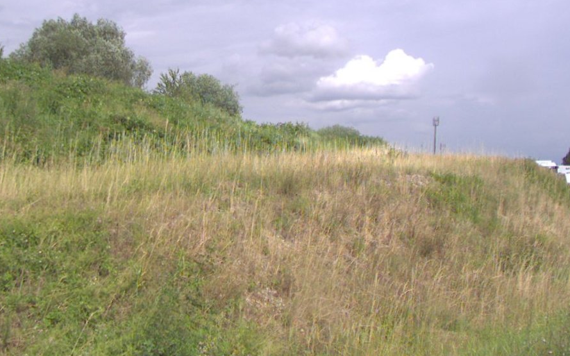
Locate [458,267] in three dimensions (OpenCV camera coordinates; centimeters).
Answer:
(290, 148, 1150)

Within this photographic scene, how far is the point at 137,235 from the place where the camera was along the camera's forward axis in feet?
23.5

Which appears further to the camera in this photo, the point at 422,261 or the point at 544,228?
the point at 544,228

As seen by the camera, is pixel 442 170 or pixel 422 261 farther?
pixel 442 170

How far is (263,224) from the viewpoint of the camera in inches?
374

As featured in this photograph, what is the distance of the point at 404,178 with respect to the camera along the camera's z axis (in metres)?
14.6

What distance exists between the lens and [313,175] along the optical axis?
12354mm

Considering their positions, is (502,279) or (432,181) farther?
(432,181)

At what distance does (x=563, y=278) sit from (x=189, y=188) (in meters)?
6.54

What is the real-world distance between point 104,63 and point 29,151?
58.0m

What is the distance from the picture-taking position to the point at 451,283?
1079 centimetres

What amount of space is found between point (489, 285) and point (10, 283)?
8300mm

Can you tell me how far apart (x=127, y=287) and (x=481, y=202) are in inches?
447

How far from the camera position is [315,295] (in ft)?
27.4

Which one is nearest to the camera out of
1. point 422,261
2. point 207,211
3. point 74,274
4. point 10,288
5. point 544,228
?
point 10,288

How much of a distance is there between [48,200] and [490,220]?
410 inches

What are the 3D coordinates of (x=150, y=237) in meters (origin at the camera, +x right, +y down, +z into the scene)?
(-1.61, 0.69, 7.44)

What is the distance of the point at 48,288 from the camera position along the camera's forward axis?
18.8 ft

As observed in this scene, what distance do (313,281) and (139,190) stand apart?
2850 millimetres

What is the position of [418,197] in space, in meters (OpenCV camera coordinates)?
(2.76, 0.40, 14.13)

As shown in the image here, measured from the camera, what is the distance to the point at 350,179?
13499 millimetres

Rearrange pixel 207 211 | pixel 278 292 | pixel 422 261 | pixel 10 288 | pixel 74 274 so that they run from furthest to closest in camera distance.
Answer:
1. pixel 422 261
2. pixel 207 211
3. pixel 278 292
4. pixel 74 274
5. pixel 10 288

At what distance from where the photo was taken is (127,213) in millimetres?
7762
